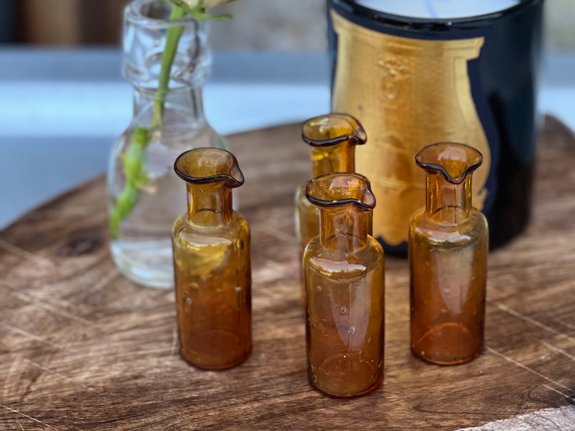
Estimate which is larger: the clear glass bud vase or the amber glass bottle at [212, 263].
The clear glass bud vase.
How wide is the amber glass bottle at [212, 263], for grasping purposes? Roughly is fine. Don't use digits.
Three centimetres.
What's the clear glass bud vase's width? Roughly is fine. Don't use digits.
Four centimetres.
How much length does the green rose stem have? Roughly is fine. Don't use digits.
Ten centimetres.
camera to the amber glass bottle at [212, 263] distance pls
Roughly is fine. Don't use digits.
Sixty-two centimetres.
